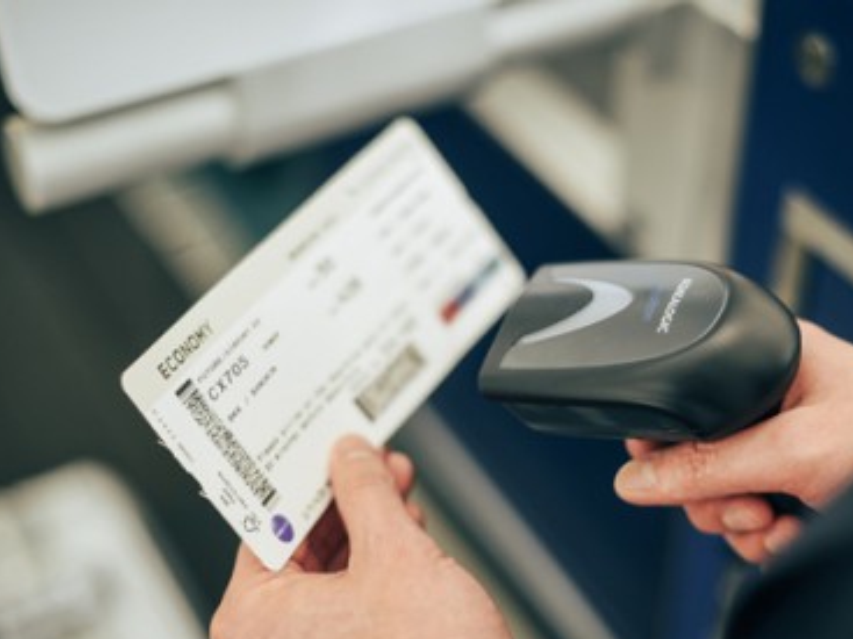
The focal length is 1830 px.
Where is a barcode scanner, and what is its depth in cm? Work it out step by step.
Location: (644, 354)
Endpoints: (491, 347), (798, 359)
Size in the image = sqrt((798 - 491)^2 + (359 - 347)^2) = 307 px
Real size ≈ 10.5 cm
Distance = focal length * real size / size in the image = 1830 * 10.5 / 307 = 62.6 cm
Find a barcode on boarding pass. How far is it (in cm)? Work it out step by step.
Location: (226, 442)
Endpoints: (182, 384), (273, 500)
Size in the image = sqrt((273 - 182)^2 + (500 - 384)^2) = 147 px
Real size ≈ 5.0 cm
Distance = focal length * real size / size in the image = 1830 * 5.0 / 147 = 62.2 cm
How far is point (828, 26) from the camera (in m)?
0.730
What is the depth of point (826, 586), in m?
0.459
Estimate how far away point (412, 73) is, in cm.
80.6
